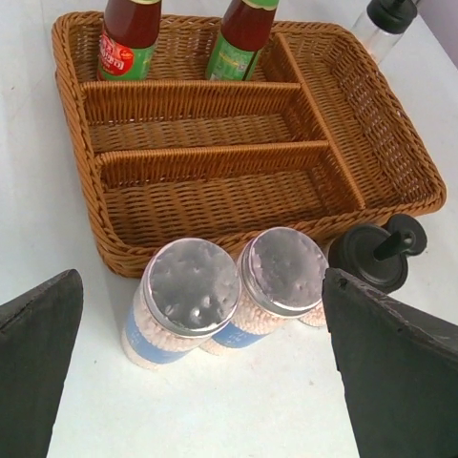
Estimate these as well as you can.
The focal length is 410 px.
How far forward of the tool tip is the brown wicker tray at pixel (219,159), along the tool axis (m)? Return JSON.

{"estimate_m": 0.236}

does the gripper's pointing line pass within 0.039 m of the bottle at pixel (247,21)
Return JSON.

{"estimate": false}

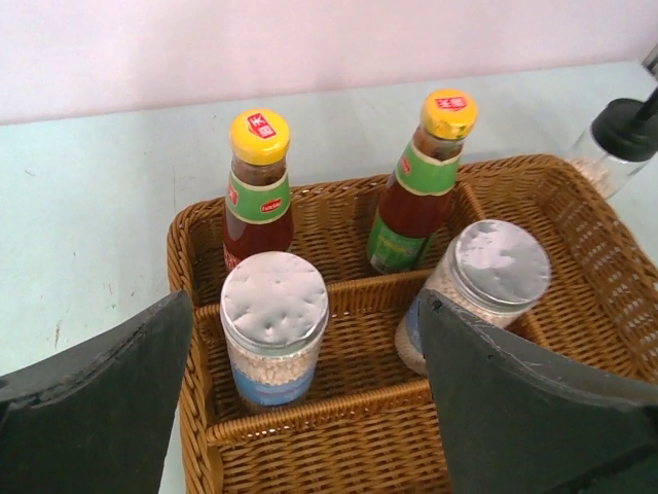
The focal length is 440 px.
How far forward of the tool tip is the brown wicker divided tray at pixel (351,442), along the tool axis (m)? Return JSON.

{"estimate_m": 0.019}

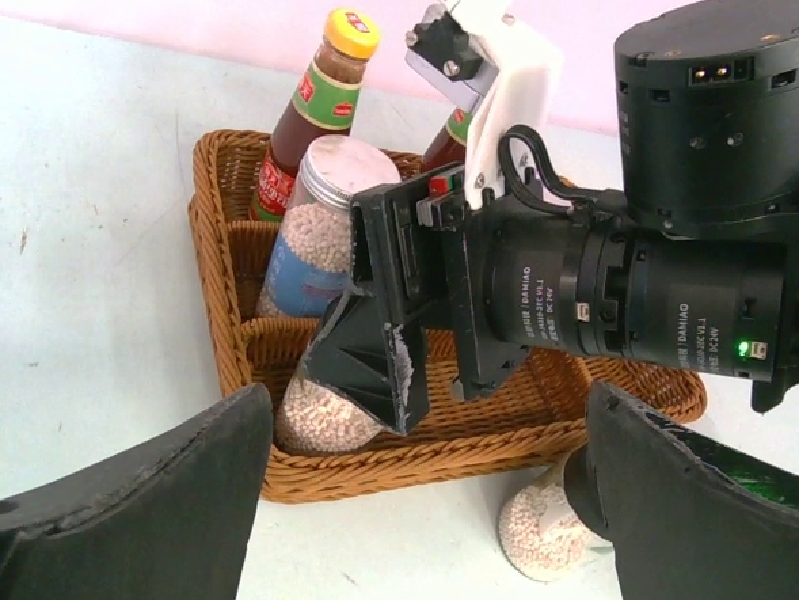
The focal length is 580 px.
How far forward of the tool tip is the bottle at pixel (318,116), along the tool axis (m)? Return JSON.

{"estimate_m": 0.265}

